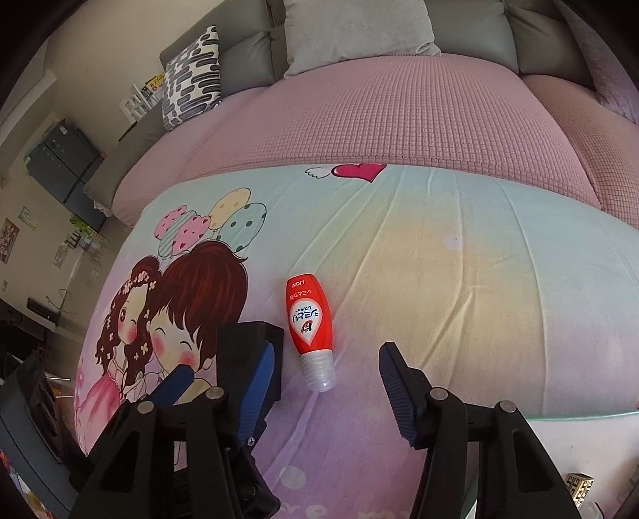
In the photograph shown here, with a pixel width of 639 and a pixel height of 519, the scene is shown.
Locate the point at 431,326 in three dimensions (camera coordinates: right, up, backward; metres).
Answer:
(0.064, -0.027, -0.135)

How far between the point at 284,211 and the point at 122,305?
0.276 meters

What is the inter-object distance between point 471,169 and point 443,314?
0.543ft

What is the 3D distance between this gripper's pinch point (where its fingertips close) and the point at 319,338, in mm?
15

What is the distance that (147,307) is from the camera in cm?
23.7

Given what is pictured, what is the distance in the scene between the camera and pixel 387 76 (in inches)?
12.26

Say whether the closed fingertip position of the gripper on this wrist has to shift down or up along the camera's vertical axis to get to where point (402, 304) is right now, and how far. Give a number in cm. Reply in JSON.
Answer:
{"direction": "up", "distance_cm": 2.3}

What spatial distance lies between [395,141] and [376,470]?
29.9 cm

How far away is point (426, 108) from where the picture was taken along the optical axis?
0.244 m

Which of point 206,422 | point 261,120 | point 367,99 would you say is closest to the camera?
point 206,422

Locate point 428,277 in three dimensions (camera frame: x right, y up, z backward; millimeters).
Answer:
(67, 3, -148)

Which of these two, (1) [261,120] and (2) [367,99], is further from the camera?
(1) [261,120]

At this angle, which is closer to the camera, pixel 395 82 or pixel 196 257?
pixel 196 257

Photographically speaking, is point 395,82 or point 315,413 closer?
point 315,413

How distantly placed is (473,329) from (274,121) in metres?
0.428

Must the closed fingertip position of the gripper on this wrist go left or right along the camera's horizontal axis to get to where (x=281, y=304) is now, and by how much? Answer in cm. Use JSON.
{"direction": "left", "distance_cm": 3.2}

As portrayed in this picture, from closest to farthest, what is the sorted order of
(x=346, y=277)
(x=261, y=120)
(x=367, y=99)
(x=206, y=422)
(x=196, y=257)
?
(x=206, y=422) < (x=346, y=277) < (x=196, y=257) < (x=367, y=99) < (x=261, y=120)

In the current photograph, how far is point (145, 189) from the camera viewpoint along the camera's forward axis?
583 millimetres

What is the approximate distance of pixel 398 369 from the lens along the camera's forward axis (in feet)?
0.302

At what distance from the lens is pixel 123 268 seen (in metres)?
0.311

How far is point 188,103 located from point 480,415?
1.074m

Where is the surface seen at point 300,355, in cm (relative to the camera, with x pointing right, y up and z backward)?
(-1.4, -4.4, -14.4)

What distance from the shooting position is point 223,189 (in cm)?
29.1

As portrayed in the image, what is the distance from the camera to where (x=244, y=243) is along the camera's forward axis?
0.219 m

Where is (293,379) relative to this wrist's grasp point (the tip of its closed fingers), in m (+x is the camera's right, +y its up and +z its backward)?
(-0.021, -0.028, -0.023)

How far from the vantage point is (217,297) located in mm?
203
